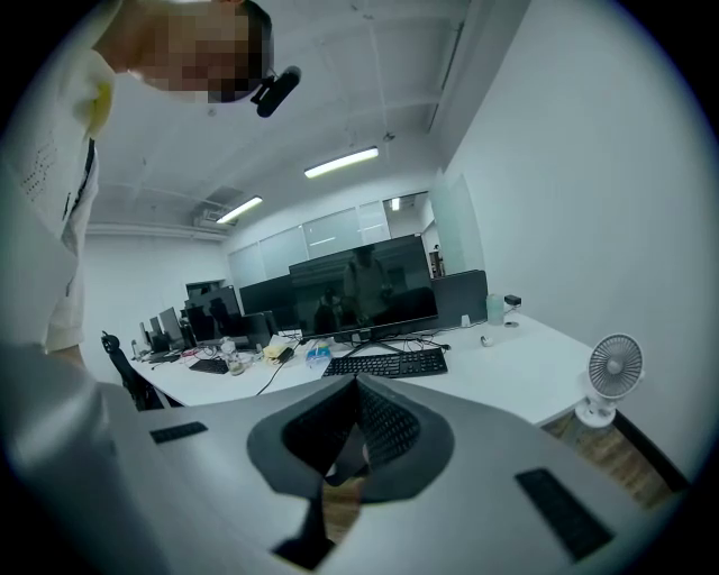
How much distance separates the camera from the monitor at pixel [363, 286] in meters? Tell me briefly. Somewhere near 0.702 m.
the depth at the point at [499, 295] in meters? Tell me briefly. 0.620 m, roughly.
Looking at this photo, what's the depth of the point at [375, 237] in meters? Tell me briefly. 2.997 m.
Taking depth into account, what's the distance between the point at [458, 388] and the monitor at pixel [363, 286] in meters? Tell me briefly. Just about 0.494 m.
Depth to the point at [345, 358], please. In meters, please. Tell me briefly. I'd estimate 0.659 m.
Need depth of the point at [302, 335] from the camera. In meters, please. Tell me briefly. Close to 0.761 m.
Give the depth of the point at [305, 230] relative to the camera. In meters, please. Tell me briefly. It's about 3.193 m away.
How far does the point at [457, 199] lie from the point of view of this shot in meters? Tell me briefly. Roughly 1.918 m from the viewpoint.
